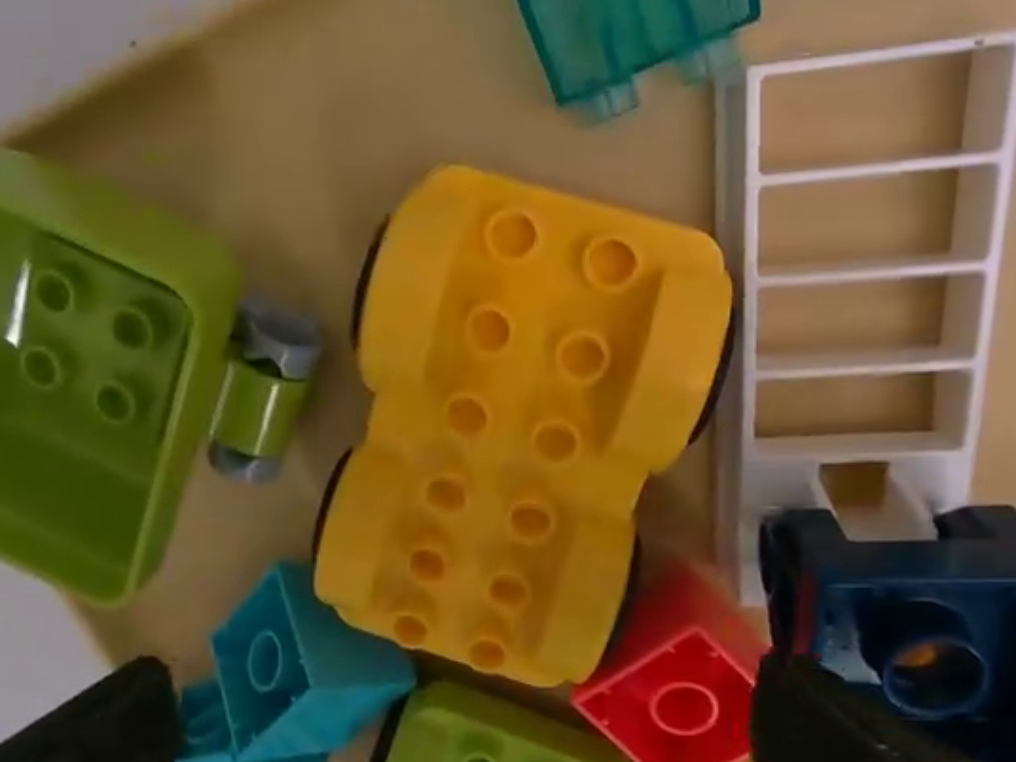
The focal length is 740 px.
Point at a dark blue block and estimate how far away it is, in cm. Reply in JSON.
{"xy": [927, 628], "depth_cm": 10.1}
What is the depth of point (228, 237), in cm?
15.4
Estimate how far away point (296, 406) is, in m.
0.151
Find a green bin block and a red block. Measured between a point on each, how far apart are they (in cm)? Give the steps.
Green bin block: pixel (29, 362), depth: about 13.7 cm
Red block: pixel (673, 679), depth: about 14.1 cm
Difference across the image: about 13.5 cm
Depth difference = 14.1 - 13.7 = 0.4 cm
Distance = sqrt(difference across the image^2 + depth difference^2) = sqrt(13.5^2 + 0.4^2) = 13.5 cm
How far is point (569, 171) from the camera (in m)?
0.136
